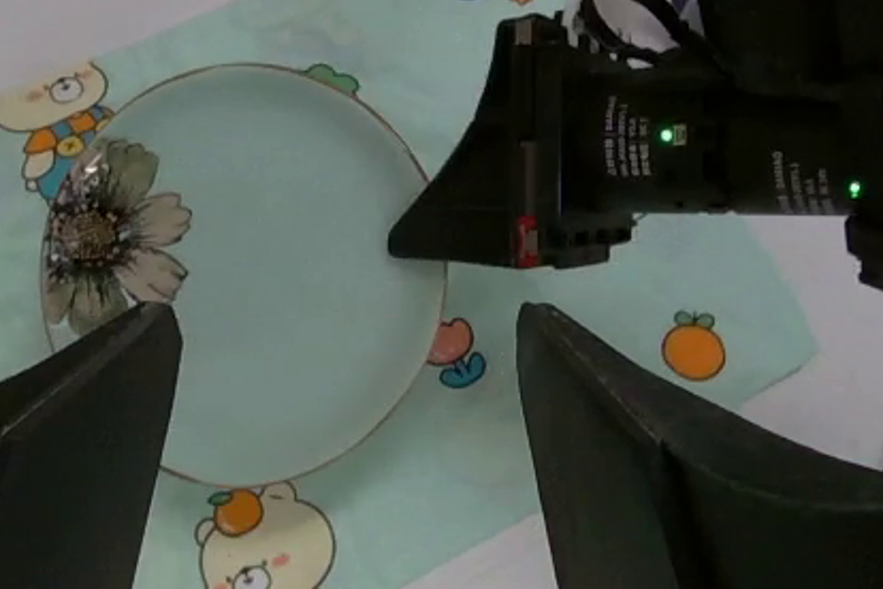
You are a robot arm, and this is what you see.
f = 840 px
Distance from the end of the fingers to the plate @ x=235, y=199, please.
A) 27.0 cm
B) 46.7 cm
A
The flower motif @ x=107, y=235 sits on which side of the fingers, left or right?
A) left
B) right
A
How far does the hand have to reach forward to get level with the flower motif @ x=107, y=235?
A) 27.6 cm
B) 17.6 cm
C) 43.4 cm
B
